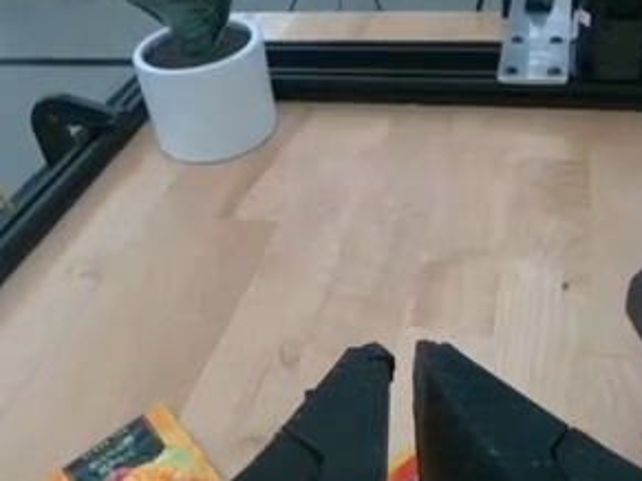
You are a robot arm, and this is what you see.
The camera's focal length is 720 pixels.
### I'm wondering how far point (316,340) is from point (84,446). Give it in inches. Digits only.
4.9

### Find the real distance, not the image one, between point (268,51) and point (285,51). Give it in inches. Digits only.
0.7

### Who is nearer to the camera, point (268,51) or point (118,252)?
point (118,252)

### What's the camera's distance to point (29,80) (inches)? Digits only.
112.1

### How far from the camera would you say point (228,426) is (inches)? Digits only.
13.3

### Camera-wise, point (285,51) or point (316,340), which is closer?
point (316,340)

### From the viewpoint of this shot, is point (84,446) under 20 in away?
yep

